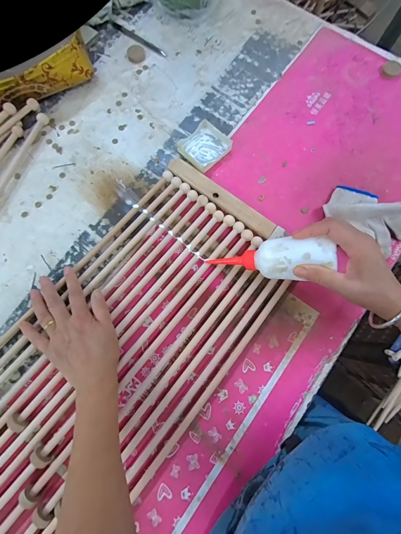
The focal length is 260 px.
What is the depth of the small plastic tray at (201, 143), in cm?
46.8
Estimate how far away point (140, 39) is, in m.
0.53
